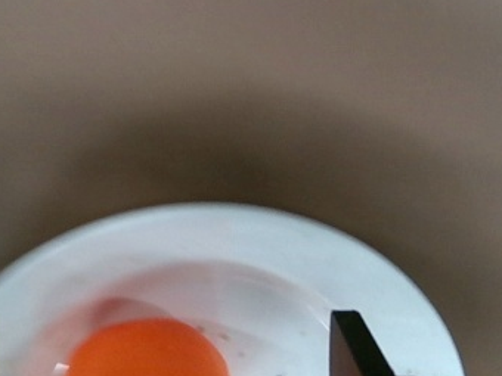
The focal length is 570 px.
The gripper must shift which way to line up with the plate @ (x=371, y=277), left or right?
Right
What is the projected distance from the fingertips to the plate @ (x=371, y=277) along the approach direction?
6.6 cm
